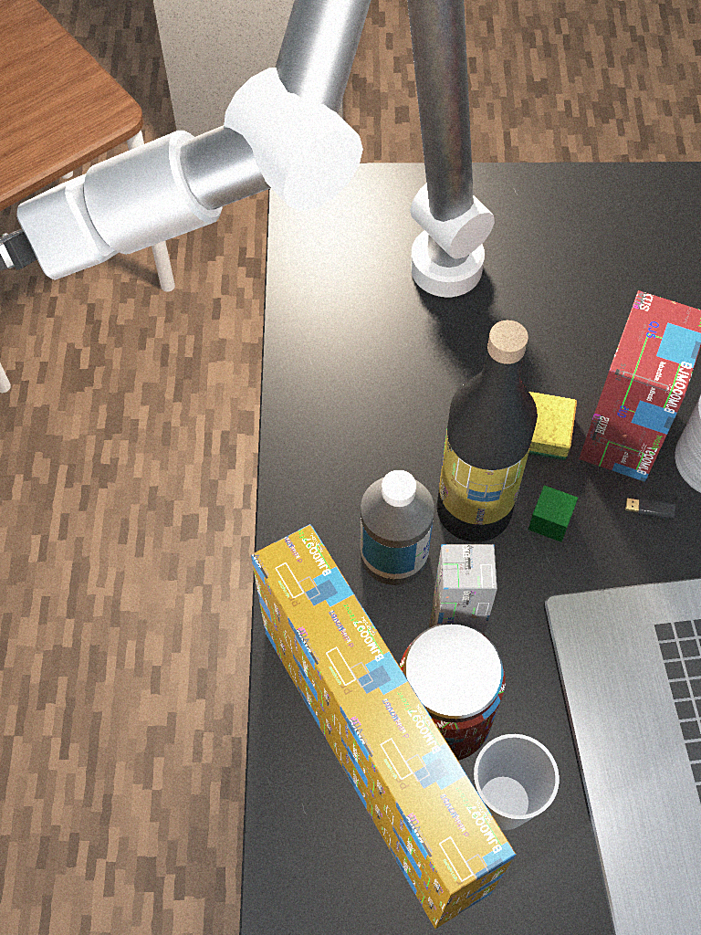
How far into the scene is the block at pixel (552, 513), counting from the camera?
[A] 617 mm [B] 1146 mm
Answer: B
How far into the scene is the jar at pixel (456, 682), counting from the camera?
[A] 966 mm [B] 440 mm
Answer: A
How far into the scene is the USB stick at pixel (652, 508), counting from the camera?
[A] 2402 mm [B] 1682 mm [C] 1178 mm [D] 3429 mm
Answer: C
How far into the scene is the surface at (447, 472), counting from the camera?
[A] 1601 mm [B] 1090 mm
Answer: B
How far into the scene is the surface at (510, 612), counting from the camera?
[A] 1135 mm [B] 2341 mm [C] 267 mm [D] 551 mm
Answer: A
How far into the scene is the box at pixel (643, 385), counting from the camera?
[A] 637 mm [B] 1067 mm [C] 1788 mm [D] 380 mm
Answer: B
